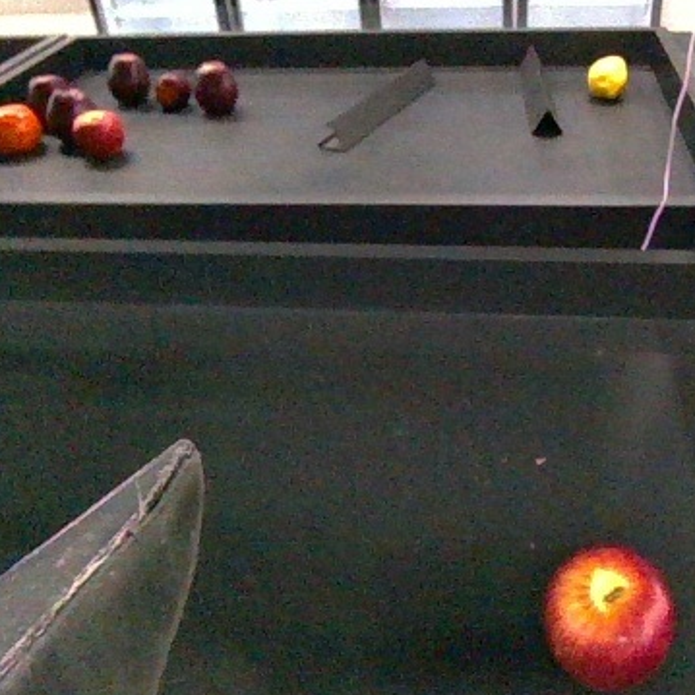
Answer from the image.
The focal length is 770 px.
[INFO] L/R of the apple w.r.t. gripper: right
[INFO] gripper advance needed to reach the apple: 9 inches
